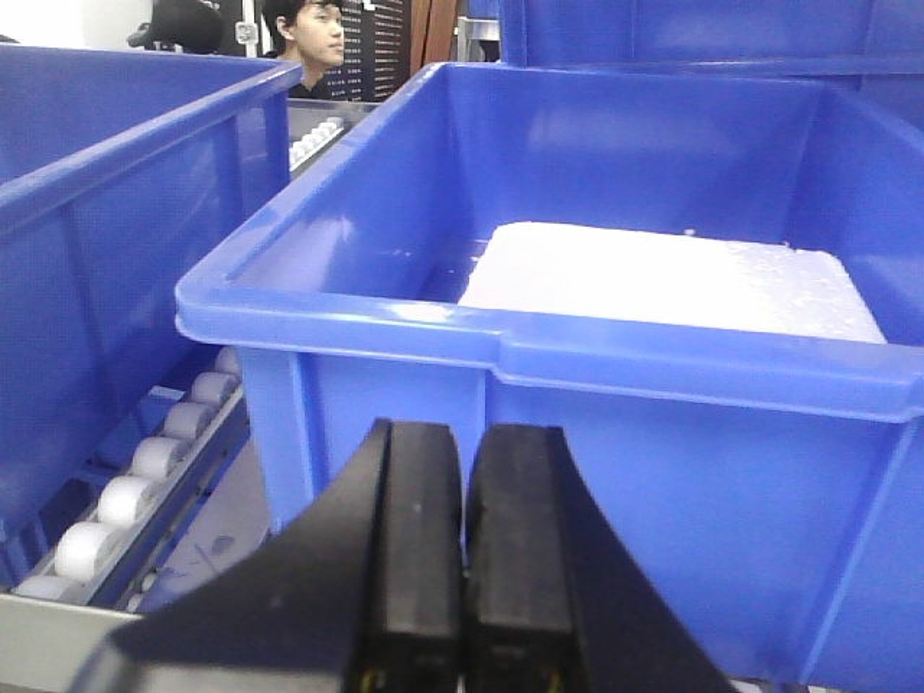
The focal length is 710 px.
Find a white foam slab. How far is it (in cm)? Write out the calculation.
Position in the image: (537, 267)
Opposite edges: (479, 262), (860, 295)
Apparent size = √((860 − 479)² + (295 − 262)²) = 382 px
True size ≈ 23.8 cm
Distance from the camera = focal length × true size / apparent size = 710 × 23.8 / 382 = 44.2 cm
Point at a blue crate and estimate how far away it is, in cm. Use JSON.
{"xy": [748, 461], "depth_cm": 23.9}
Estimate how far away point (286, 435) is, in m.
0.267
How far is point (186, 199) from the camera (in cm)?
48.8
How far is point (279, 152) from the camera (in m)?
0.636
